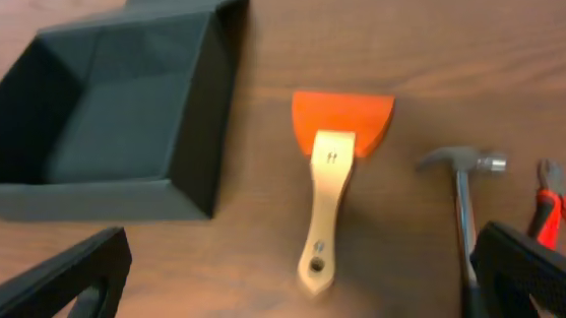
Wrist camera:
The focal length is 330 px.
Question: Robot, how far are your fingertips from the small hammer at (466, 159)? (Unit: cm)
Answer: Roughly 21.8 centimeters.

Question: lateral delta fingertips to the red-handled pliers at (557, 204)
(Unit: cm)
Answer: 19.1 centimeters to the right.

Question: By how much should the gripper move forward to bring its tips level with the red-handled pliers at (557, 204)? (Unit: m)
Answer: Roughly 0.116 meters.

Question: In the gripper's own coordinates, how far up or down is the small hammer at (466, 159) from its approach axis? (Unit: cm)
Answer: 5.4 centimeters down.

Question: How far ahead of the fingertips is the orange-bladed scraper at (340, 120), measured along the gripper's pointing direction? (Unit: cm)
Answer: Roughly 20.7 centimeters.

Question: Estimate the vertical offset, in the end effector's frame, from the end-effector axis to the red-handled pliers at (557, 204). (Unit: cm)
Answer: 6.9 centimeters down.

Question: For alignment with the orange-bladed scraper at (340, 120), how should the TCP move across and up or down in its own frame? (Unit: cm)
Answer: 5.2 centimeters to the right / 4.3 centimeters down.

